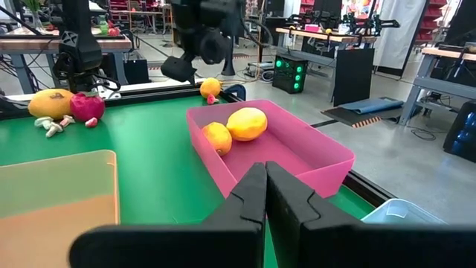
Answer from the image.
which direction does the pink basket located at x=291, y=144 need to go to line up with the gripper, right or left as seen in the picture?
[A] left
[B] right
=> [A] left
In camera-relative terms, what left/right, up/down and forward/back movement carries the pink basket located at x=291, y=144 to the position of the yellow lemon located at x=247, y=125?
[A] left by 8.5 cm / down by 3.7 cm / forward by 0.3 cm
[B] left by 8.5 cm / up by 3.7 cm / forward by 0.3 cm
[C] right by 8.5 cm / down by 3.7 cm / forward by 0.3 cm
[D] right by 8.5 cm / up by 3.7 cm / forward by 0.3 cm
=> [B] left by 8.5 cm / up by 3.7 cm / forward by 0.3 cm
